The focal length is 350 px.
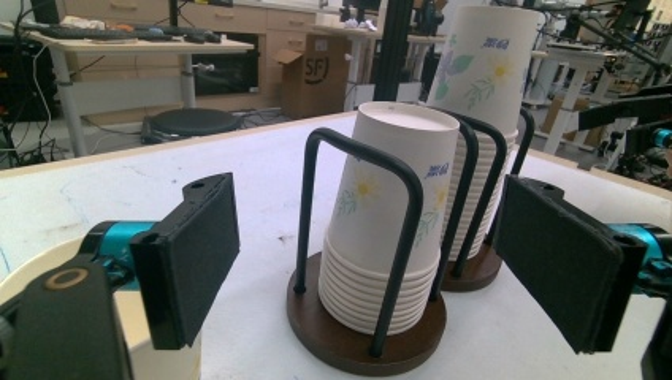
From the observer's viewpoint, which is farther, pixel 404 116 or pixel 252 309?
pixel 252 309

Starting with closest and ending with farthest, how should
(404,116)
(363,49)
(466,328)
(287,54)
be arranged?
(404,116), (466,328), (363,49), (287,54)

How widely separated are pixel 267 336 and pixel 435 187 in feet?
0.44

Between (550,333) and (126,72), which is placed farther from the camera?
(126,72)

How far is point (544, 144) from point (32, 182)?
324.6cm

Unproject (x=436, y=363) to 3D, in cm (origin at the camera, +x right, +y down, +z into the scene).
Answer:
(6.0, 10.4, 20.6)

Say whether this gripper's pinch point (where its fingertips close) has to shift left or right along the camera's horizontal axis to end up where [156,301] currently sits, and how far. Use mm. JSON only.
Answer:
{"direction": "left", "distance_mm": 46}

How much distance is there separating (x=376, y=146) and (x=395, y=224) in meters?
0.04

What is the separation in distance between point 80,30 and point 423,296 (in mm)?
1620

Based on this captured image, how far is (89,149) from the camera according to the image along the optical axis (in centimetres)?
186.6

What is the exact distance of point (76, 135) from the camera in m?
1.50

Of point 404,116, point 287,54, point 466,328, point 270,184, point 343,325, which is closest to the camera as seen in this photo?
point 404,116

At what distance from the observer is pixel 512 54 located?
0.21 metres

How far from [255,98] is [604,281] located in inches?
119.20

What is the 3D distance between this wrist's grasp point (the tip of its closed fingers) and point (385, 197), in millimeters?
60

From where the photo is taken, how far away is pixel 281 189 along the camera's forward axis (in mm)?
381

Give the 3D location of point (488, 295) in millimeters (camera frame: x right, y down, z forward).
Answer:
(118, 81, 264)

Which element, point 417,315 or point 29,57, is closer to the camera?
point 417,315

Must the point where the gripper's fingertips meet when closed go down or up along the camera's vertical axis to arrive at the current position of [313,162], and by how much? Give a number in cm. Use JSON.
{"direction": "up", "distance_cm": 2.2}

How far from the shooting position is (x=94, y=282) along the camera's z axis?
0.06 meters

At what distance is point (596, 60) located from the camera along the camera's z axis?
143.4 cm

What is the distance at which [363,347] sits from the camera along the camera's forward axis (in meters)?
0.20

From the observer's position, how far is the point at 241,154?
0.46 meters

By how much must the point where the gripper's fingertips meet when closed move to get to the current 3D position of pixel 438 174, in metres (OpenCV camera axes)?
(0.041, -0.015, 0.057)

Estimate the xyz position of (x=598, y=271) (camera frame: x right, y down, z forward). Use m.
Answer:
(0.051, 0.016, 0.067)

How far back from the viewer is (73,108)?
146.9cm

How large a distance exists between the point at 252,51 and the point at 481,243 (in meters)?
2.81
